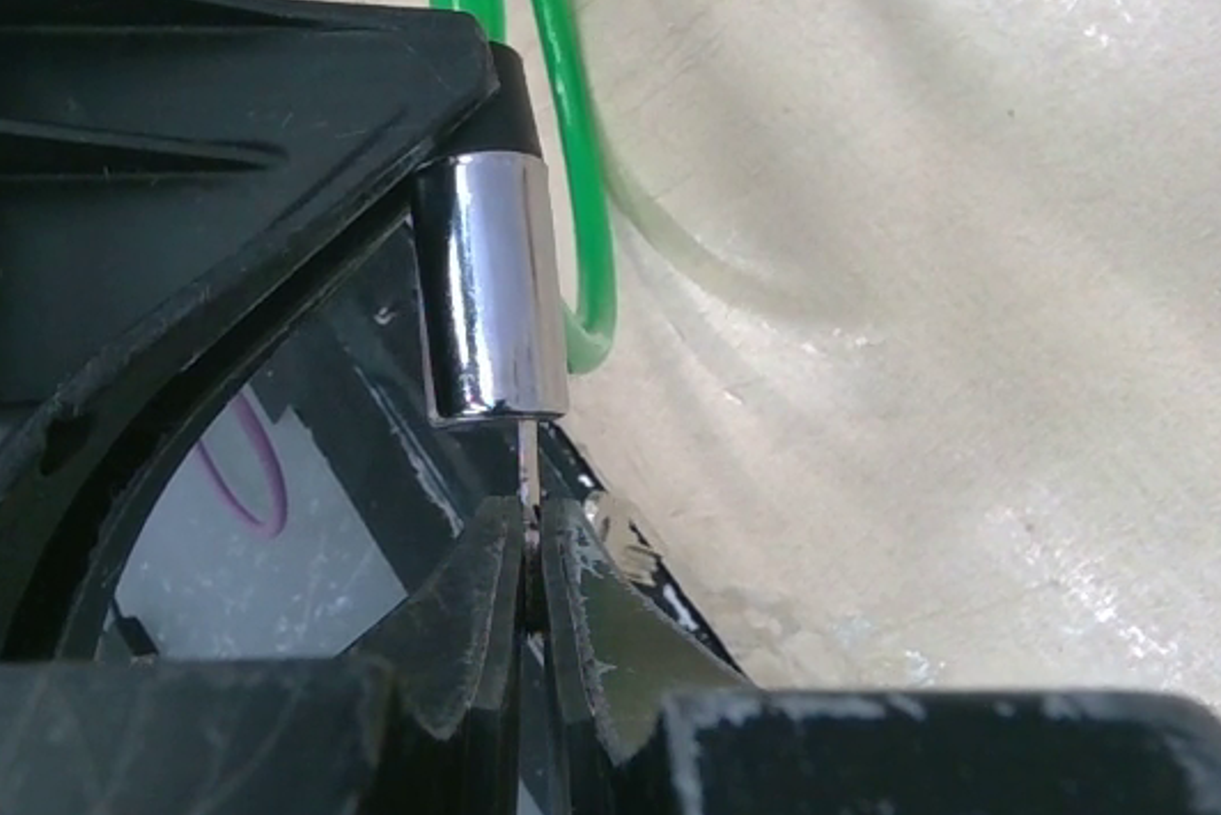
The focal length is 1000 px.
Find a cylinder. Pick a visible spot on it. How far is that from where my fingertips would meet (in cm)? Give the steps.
Where the fingertips would meet: at (535, 530), depth: about 14.8 cm
Cylinder: at (485, 237), depth: about 14.2 cm
Ahead = object depth - fingertip depth = 14.2 - 14.8 = -0.6 cm
Right of the fingertips: about -0.7 cm
Down from the fingertips: about -4.3 cm
Total distance = sqrt(ahead^2 + right^2 + down^2) = sqrt((-0.6)^2 + (-0.7)^2 + (-4.3)^2) = 4.4 cm
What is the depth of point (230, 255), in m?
0.126
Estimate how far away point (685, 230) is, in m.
0.343
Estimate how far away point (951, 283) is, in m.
0.290
